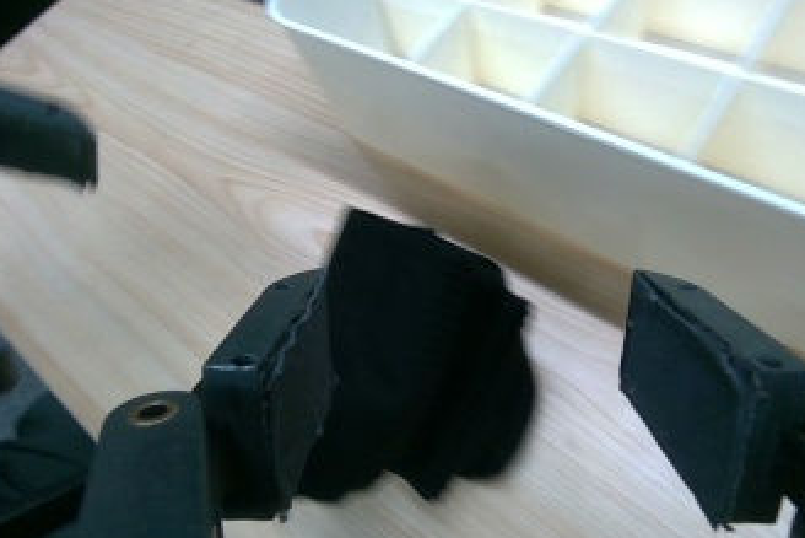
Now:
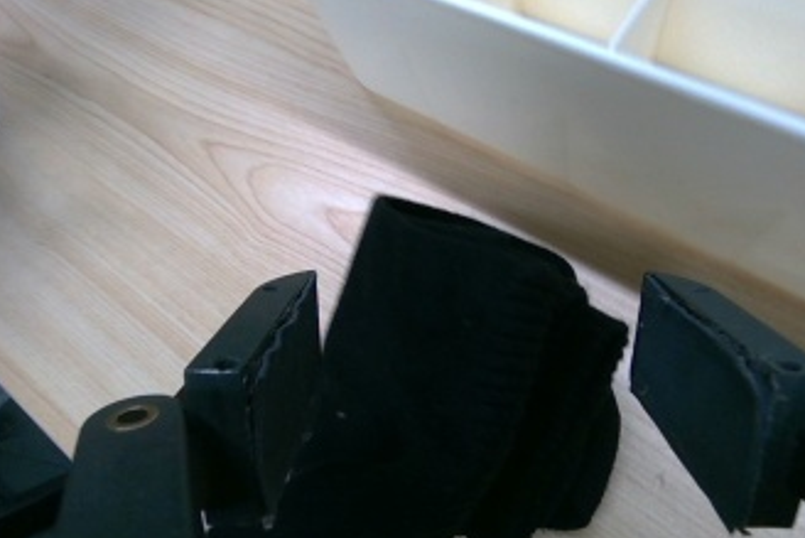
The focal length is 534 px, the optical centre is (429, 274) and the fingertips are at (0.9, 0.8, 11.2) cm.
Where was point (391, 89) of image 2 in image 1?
[375, 140]
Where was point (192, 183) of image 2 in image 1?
[209, 211]
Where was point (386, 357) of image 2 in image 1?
[350, 336]
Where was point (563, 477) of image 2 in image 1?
[485, 432]
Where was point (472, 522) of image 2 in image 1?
[404, 462]
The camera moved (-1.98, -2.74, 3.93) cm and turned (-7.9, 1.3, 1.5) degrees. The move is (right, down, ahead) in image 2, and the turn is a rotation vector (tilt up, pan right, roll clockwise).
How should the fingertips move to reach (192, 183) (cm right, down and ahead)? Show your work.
In image 1: (209, 211)
Lens distortion: small
Corrected for the turn = (209, 211) rotated by (7.9, -1.3, -1.5) degrees = (186, 140)
Disparity in y = 140 - 183 = -43 px
Pixels from centre = 140 - 274 = -134 px
Depth = (focal length * move down - pixels from centre * move ahead) / disparity = (534 * (-2.74) - (-134) * 3.93) / (-43) = (-1463.16 - (-526.62)) / (-43) = -936.54 / (-43) = 21.8 cm
Right of the camera = (x - centre x) * depth / focal length = (192 - 429) * 21.8 / 534 = -9.7 cm
Down from the camera = (y - centre y) * depth / focal length = (183 - 274) * 21.8 / 534 = -3.7 cm
From the fingertips = (right, down, depth) - fingertips = (-9.7, -3.7, 21.8) - (0.9, 0.8, 11.2) = (-10.6, -4.5, 10.6) cm
Would the fingertips close on that exact spot? no
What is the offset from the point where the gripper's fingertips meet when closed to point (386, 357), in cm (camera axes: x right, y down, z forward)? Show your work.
In image 1: (350, 336)
Lens distortion: small
Corrected for the turn = (350, 336) rotated by (7.9, -1.3, -1.5) degrees = (339, 264)
Disparity in y = 264 - 357 = -93 px
Pixels from centre = 264 - 274 = -10 px
Depth = (focal length * move down - pixels from centre * move ahead) / disparity = (534 * (-2.74) - (-10) * 3.93) / (-93) = (-1463.16 - (-39.3)) / (-93) = -1423.86 / (-93) = 15.3 cm
Right of the camera = (x - centre x) * depth / focal length = (386 - 429) * 15.3 / 534 = -1.2 cm
Down from the camera = (y - centre y) * depth / focal length = (357 - 274) * 15.3 / 534 = 2.4 cm
From the fingertips = (right, down, depth) - fingertips = (-1.2, 2.4, 15.3) - (0.9, 0.8, 11.2) = (-2.1, 1.6, 4.1) cm
Would the fingertips close on that exact spot? no
